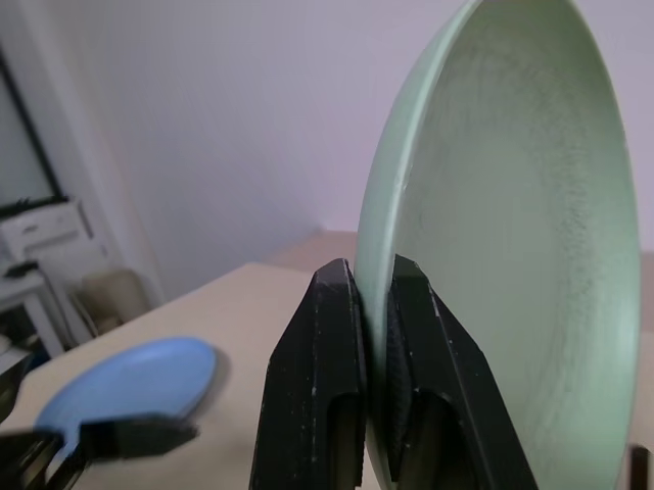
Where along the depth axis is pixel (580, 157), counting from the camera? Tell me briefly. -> Roughly 17.6 centimetres.
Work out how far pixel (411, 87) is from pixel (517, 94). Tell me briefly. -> My estimate is 8.2 centimetres.
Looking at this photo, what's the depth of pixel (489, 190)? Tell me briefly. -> Its depth is about 14.0 centimetres.
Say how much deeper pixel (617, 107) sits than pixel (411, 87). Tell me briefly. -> I'd say 8.6 centimetres.
